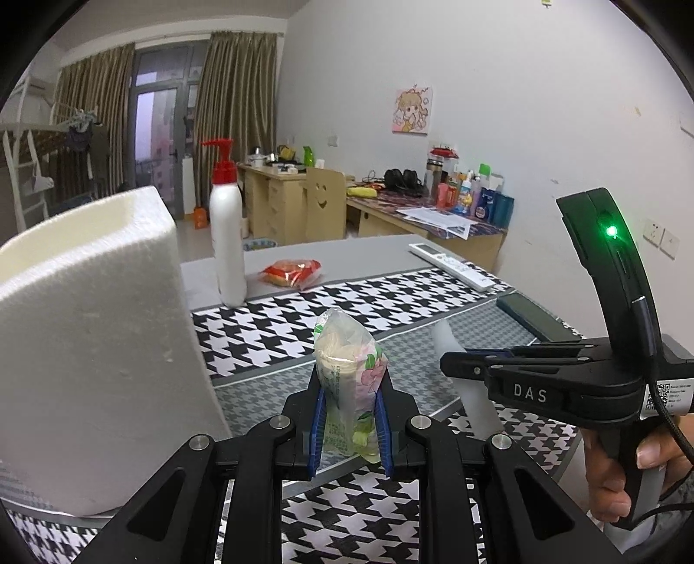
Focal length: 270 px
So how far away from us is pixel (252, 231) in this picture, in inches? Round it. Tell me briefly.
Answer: The estimated depth of pixel (252, 231) from the camera is 102 inches.
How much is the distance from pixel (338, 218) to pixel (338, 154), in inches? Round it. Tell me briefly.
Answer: The distance from pixel (338, 218) to pixel (338, 154) is 49 inches.
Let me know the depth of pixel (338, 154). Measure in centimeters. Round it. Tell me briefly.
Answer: Measured from the camera, pixel (338, 154) is 197 centimeters away.
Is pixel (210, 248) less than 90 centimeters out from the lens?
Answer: No
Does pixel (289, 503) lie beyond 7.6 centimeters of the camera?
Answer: Yes
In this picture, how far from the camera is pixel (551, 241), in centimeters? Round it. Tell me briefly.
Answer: Relative to the camera, pixel (551, 241) sits at a depth of 85 centimeters.
